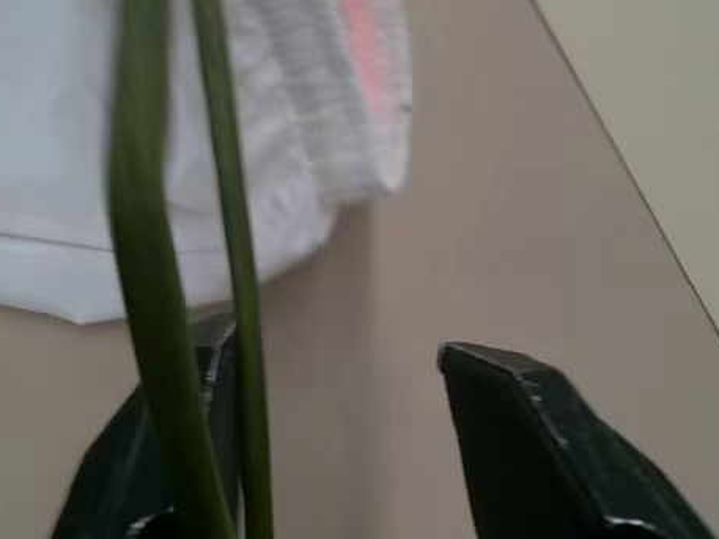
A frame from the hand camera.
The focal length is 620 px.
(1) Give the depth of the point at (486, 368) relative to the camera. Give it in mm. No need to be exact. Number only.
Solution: 84
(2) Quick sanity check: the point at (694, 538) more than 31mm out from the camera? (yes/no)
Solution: Yes
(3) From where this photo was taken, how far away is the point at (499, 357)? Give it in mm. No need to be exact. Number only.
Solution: 90
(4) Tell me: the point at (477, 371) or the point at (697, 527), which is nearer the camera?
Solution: point at (697, 527)
